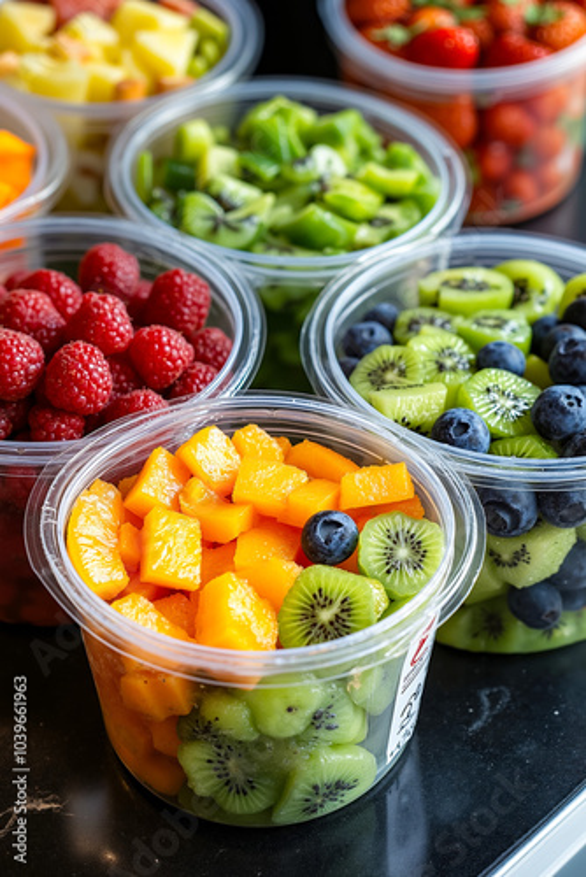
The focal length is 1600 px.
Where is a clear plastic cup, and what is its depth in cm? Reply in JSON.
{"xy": [262, 674], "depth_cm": 38.6}
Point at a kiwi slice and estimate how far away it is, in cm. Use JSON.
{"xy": [325, 783], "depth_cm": 41.1}
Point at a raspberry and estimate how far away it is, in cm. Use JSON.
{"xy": [78, 379], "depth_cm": 45.1}
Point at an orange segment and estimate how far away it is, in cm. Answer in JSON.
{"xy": [97, 539], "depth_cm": 41.6}
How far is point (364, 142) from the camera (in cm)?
60.3
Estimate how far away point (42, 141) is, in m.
0.580
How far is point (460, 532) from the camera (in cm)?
42.6
